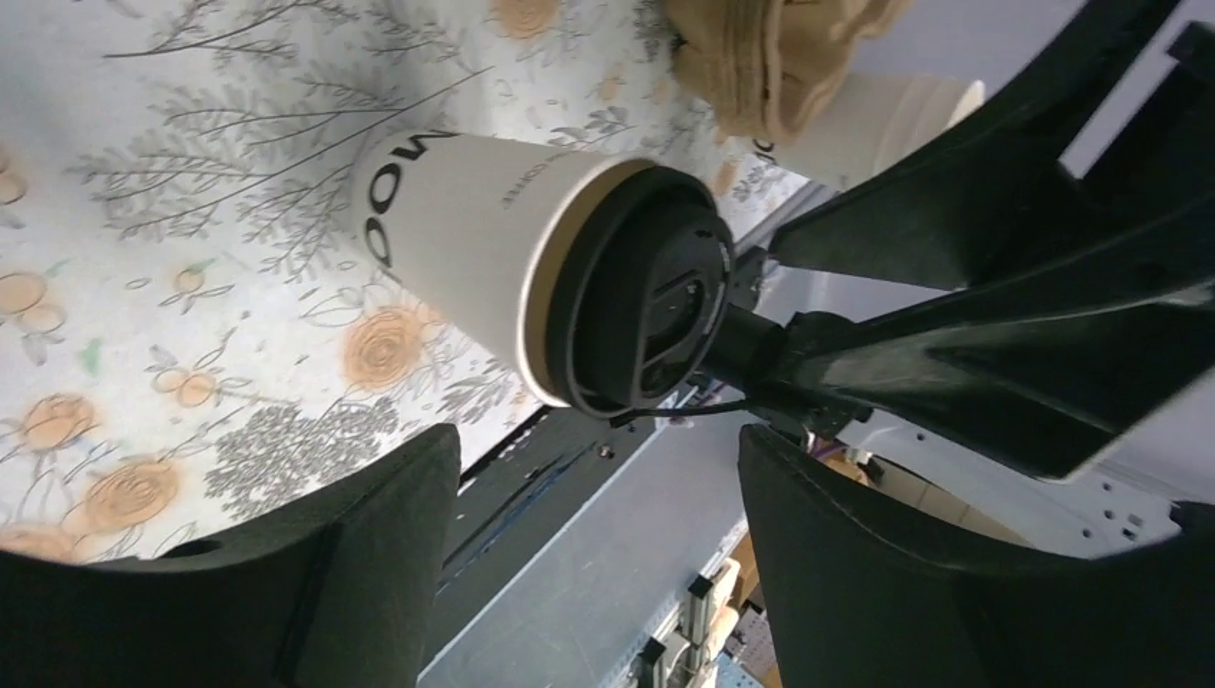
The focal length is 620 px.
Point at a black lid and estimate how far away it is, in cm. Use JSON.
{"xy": [639, 294], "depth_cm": 17.6}
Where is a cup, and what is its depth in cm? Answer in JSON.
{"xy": [887, 113], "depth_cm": 37.9}
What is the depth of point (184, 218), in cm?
19.8
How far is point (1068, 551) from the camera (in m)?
0.38
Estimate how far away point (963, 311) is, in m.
0.15
